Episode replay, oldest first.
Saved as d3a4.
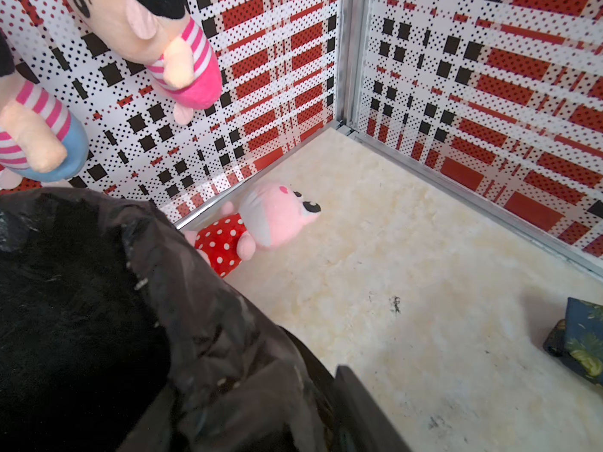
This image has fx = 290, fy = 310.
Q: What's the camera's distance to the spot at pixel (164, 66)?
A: About 259 mm.
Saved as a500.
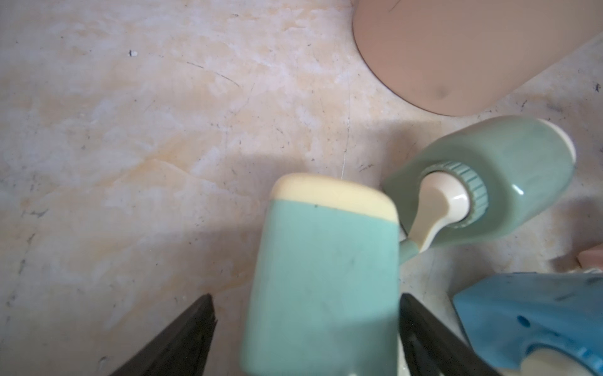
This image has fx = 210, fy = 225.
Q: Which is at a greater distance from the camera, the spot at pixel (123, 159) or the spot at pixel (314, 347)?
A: It would be the spot at pixel (123, 159).
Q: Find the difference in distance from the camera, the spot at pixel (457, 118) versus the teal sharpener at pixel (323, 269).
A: 153 mm more distance.
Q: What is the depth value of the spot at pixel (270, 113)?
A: It's roughly 182 mm from the lens.
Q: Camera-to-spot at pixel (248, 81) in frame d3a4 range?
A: The camera is 467 mm from the spot at pixel (248, 81) in frame d3a4.
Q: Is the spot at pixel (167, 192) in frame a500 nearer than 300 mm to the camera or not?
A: Yes.
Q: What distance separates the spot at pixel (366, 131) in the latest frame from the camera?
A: About 196 mm from the camera.
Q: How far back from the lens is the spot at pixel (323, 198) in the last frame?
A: Roughly 81 mm from the viewpoint.
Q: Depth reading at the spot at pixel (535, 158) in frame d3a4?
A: Roughly 468 mm.
